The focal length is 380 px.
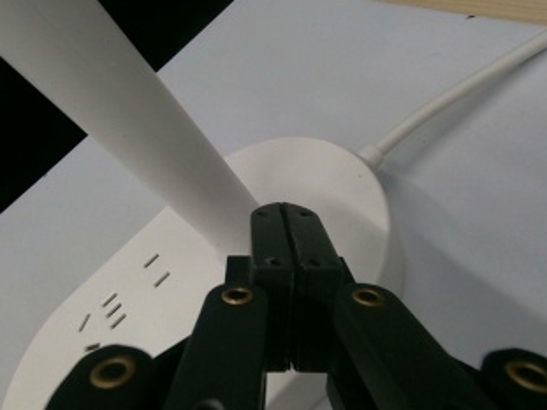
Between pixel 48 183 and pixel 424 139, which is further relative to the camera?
pixel 48 183

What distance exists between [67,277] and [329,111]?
185 mm

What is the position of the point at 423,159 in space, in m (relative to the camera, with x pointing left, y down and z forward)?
(-0.064, -0.020, 0.169)

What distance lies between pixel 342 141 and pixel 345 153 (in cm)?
4.9

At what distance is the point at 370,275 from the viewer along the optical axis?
0.118 m

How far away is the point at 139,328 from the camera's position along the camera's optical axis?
0.466 ft

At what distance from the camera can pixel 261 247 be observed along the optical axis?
0.081 metres

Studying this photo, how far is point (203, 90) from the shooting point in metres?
0.281

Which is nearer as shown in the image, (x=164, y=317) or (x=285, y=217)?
(x=285, y=217)

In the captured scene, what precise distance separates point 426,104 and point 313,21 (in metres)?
0.133

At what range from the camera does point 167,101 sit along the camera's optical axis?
0.092 metres

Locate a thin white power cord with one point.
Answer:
(484, 78)

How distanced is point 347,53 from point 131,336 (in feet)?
0.637

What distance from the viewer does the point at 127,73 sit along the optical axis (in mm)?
81

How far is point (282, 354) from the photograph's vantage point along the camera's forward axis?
3.00 inches

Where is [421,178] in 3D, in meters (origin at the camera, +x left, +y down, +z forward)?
(-0.061, -0.011, 0.165)

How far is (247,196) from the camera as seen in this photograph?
0.120m

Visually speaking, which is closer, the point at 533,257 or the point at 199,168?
the point at 199,168
